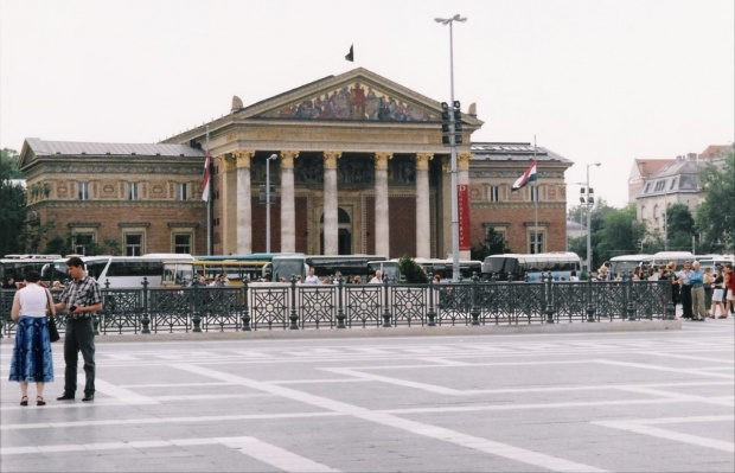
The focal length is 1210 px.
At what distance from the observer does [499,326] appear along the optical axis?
101 feet

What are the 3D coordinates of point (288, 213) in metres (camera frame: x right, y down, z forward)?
(-5.02, -1.44, 76.81)

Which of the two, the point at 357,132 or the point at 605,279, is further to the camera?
the point at 357,132

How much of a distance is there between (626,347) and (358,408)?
38.0 ft

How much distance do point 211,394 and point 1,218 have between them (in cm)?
6327

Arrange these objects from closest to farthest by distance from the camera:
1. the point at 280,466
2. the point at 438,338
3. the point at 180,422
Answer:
the point at 280,466 → the point at 180,422 → the point at 438,338

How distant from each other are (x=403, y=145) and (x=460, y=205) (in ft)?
20.6

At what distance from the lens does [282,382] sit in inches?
672

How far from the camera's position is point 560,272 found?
7438 cm

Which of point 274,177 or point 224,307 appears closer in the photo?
point 224,307

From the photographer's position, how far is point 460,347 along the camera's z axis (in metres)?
24.8

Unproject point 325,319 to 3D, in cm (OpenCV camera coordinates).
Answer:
(-109, 214, 3111)

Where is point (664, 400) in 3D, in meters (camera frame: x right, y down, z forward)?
(3.51, 1.93, 14.24)

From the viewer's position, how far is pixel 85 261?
2272 inches

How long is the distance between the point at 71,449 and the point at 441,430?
3.58m

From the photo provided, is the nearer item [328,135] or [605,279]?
[605,279]

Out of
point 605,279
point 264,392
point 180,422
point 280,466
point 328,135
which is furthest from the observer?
point 328,135

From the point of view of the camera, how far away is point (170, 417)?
13.1 meters

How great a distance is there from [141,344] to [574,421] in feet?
53.0

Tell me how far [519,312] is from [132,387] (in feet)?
56.0

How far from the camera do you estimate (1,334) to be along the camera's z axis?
28.2 meters

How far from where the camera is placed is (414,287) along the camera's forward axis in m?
31.9

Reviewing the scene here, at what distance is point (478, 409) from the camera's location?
13.6 meters
